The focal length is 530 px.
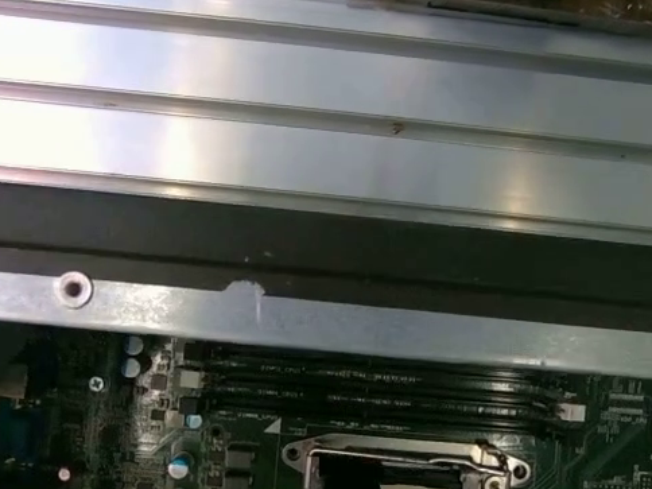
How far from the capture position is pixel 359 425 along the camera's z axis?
0.217m

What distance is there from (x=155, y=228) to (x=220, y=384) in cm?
15.5

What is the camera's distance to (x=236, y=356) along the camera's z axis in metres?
0.215

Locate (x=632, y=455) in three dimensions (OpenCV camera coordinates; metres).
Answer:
(0.131, 0.090, 0.222)

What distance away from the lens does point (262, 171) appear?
25.3 centimetres

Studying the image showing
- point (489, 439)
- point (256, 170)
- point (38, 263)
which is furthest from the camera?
point (256, 170)

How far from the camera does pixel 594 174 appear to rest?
0.261 meters

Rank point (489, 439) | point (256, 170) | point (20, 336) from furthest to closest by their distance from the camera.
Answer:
point (256, 170) > point (489, 439) > point (20, 336)

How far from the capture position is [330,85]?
25.9cm

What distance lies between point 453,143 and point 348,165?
2.05 inches

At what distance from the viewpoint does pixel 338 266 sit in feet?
0.239

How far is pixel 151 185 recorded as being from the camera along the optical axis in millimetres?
250

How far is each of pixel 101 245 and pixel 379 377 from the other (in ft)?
0.543

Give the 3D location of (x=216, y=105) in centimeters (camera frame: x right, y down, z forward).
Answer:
(-5.2, -6.5, 25.4)

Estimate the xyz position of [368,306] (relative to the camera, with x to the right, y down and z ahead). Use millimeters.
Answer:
(6, 9, 73)

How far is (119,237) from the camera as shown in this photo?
7.2 cm

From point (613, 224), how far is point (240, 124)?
0.184m

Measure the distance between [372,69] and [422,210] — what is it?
72 mm

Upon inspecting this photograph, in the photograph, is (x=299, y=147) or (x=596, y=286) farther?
(x=299, y=147)

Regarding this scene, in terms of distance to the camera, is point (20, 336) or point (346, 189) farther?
point (346, 189)

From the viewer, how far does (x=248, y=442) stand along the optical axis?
0.707 feet

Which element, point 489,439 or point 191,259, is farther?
point 489,439

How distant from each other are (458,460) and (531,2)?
21.4cm
